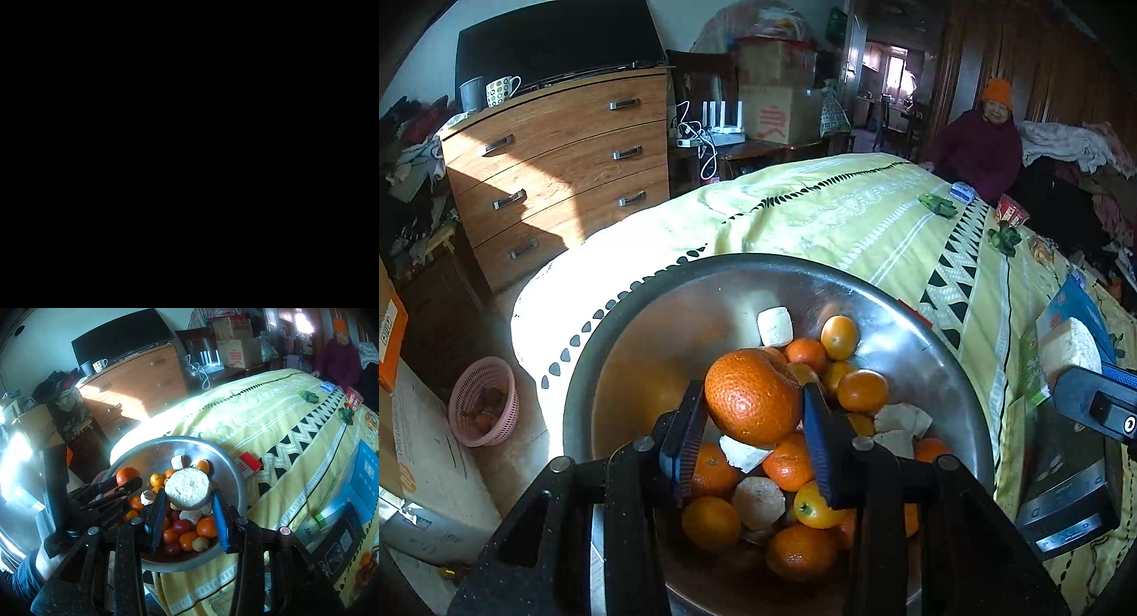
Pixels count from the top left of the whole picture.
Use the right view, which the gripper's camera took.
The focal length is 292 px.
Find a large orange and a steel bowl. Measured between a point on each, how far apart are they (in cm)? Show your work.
Large orange: pixel (752, 396), depth ≈ 9.5 cm
Steel bowl: pixel (923, 342), depth ≈ 22.9 cm
Offset in the image plane ≈ 14.9 cm
Depth offset = 22.9 − 9.5 = 13.4 cm
Distance = √(offset in the image plane² + depth offset²) = √(14.9² + 13.4²) = 20.0 cm
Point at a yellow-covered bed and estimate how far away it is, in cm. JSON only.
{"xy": [853, 213], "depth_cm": 51.1}
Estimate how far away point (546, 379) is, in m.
0.227
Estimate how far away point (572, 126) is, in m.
0.606
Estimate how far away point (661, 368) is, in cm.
19.1
